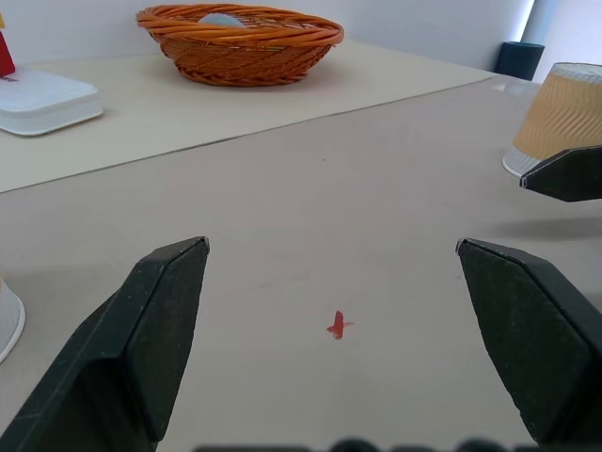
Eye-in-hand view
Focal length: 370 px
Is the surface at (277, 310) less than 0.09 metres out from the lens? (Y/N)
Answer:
N
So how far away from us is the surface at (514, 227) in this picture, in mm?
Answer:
257 millimetres
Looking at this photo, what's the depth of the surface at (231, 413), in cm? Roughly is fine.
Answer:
14 centimetres
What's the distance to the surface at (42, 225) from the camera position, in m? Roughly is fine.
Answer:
0.23 metres
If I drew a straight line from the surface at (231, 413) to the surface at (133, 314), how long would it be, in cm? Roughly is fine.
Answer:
9 centimetres
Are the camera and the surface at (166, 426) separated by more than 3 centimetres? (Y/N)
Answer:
Y
